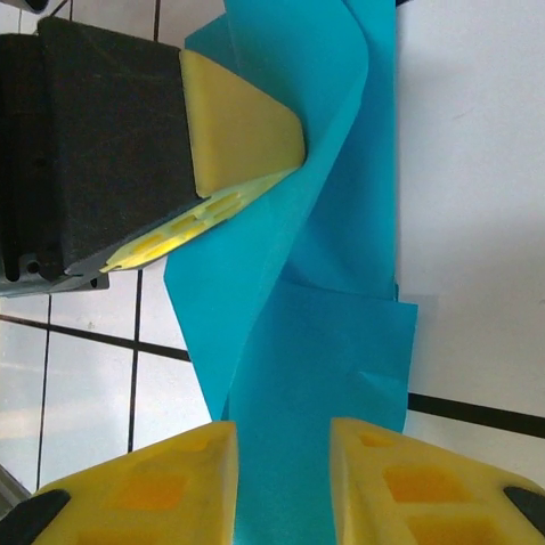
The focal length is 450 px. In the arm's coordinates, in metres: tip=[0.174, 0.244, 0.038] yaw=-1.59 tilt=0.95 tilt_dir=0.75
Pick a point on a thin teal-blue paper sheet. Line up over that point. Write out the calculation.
Thin teal-blue paper sheet: at (299, 335)
Where the gripper would land: (357, 427)
Error right in the image ≈ -0.015 m
Error up in the image ≈ 0.024 m
Image right, in the arm's axes = (cos(yaw), sin(yaw)) = (cos(-1.59), sin(-1.59)) = (-0.019, -1.000)
Image up, in the arm's axes = (-sin(yaw), cos(yaw)) = (1.000, -0.019)
Move = error right × image right + error up × image up = -0.015 × (-0.019, -1.000) + 0.024 × (1.000, -0.019) = (0.024, 0.015) m
New position = tip + move = (0.174, 0.244) + (0.024, 0.015) = (0.198, 0.259) m
Distance to move = √(0.024² + 0.015²) = 0.028 m
Lined up to begin with (within 0.02 m)? 0.028 ≥ 0.02, so no
